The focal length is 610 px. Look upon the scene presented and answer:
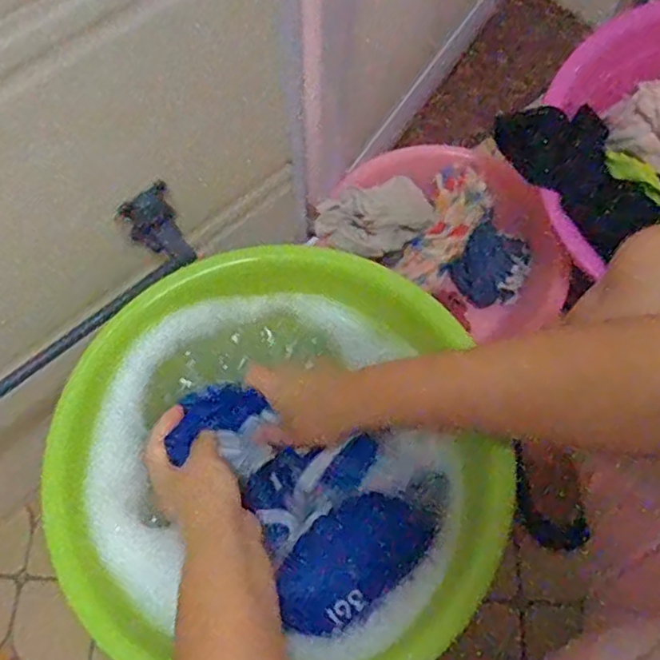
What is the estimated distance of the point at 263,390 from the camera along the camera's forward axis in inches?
20.96

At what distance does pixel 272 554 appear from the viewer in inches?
17.74

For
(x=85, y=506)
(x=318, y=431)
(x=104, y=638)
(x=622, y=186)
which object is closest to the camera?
(x=104, y=638)

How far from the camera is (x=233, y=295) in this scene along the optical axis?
0.539m

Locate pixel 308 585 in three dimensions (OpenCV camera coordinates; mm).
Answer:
(-15, 183, 436)

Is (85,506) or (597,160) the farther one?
(597,160)

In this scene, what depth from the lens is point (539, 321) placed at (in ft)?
2.885

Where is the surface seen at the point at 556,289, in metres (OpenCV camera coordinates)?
(0.324, -0.058, 0.872)

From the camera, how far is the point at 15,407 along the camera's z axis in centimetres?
82.7

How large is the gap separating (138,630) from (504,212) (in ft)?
2.263

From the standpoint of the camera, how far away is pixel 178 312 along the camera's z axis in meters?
0.523

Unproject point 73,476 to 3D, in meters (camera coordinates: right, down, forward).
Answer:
(-0.192, 0.110, 0.456)

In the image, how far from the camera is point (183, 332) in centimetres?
52.5

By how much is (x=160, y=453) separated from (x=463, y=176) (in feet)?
1.883

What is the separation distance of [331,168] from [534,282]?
0.331 metres

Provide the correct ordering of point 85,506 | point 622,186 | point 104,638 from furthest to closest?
point 622,186 > point 85,506 > point 104,638

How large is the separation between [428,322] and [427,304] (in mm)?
15

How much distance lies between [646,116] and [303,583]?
0.702 metres

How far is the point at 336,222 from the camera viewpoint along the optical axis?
79.7 centimetres

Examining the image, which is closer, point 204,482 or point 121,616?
point 121,616

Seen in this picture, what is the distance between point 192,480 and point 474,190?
0.581m

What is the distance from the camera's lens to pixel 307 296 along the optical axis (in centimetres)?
54.0

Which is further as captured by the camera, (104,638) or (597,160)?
(597,160)
